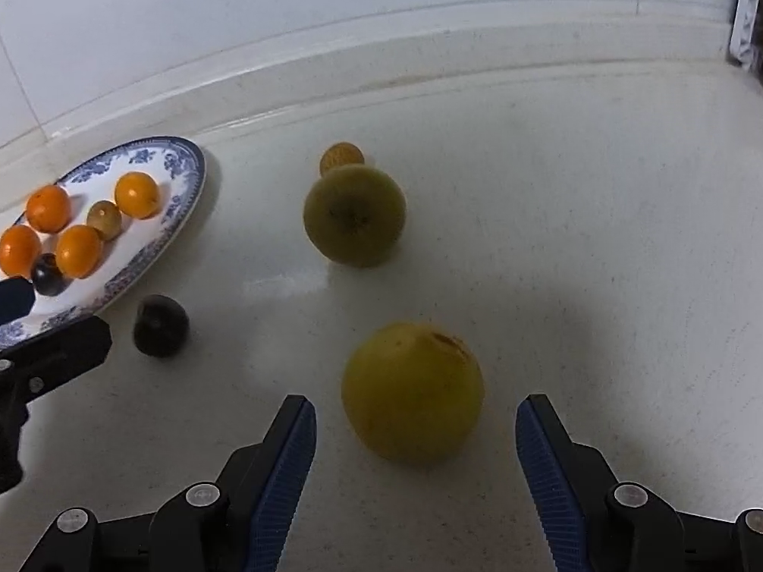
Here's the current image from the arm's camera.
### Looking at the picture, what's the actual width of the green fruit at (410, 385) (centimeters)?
4.5

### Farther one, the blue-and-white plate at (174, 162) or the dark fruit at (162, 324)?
blue-and-white plate

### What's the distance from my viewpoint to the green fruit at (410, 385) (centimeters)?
13.6

